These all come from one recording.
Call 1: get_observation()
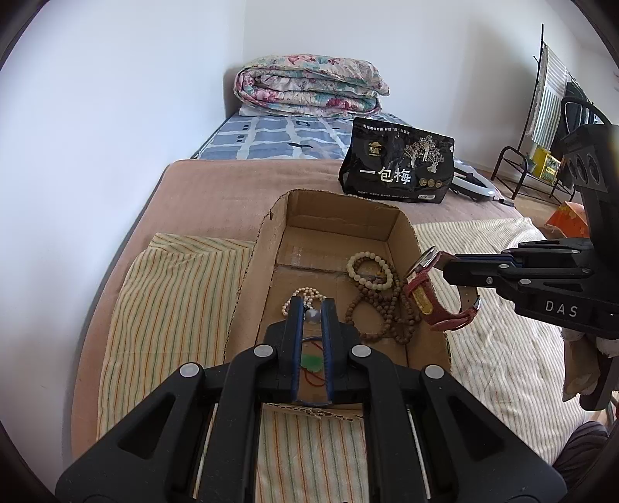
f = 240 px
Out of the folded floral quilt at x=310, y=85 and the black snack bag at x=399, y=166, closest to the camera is the black snack bag.
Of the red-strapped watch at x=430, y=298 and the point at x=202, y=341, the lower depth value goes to the red-strapped watch at x=430, y=298.
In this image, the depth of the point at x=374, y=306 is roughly 0.258 m.
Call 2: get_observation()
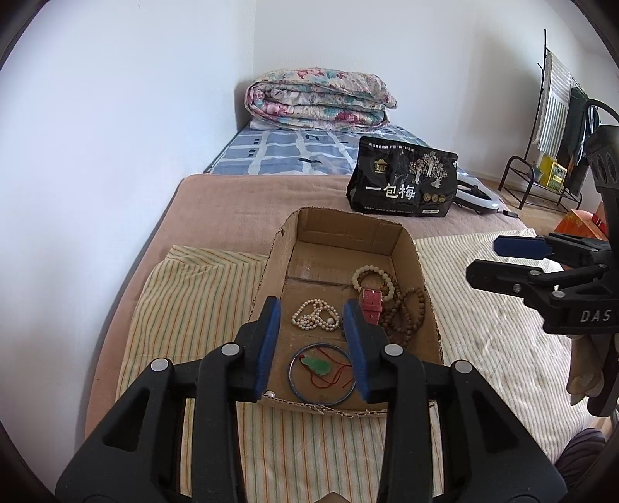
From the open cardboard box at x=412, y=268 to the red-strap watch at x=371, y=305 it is 0.096 m.
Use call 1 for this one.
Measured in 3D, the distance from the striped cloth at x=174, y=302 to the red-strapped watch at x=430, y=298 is 0.251 m.
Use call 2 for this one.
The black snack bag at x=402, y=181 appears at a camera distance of 0.440 m.
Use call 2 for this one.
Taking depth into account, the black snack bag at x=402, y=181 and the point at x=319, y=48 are 1.339 m apart.
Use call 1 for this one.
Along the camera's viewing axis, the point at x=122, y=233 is 0.308 m out.
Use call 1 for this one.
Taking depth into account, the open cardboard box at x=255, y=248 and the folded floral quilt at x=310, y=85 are 1.019 m apart.
